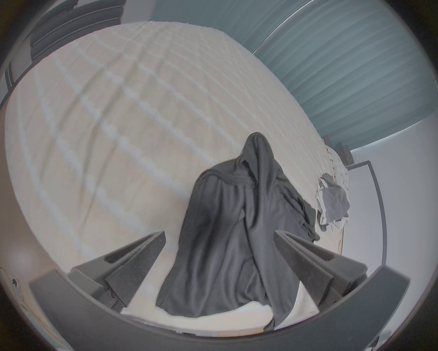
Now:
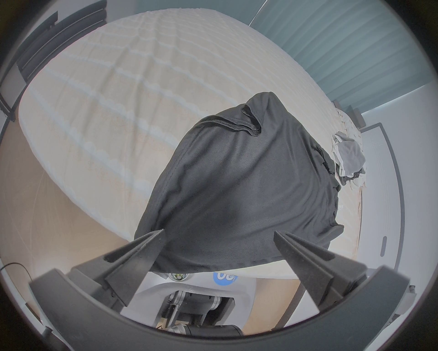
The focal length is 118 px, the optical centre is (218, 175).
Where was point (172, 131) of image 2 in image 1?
[117, 197]
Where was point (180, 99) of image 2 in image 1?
[134, 151]
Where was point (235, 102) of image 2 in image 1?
[205, 155]
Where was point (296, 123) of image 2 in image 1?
[278, 177]
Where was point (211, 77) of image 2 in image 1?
[183, 118]
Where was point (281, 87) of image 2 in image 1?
[269, 129]
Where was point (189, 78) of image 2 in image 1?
[154, 119]
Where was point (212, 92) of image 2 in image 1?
[178, 141]
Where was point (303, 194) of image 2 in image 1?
[271, 259]
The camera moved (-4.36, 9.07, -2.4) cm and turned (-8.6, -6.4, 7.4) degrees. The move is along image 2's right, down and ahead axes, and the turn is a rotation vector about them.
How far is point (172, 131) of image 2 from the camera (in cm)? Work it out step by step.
Match in image 1: (117, 197)
Lens distortion: too large to triangulate
Depth: about 16.7 cm
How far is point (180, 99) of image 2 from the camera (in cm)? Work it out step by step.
Match in image 1: (134, 151)
Lens distortion: too large to triangulate
Depth: about 18.2 cm
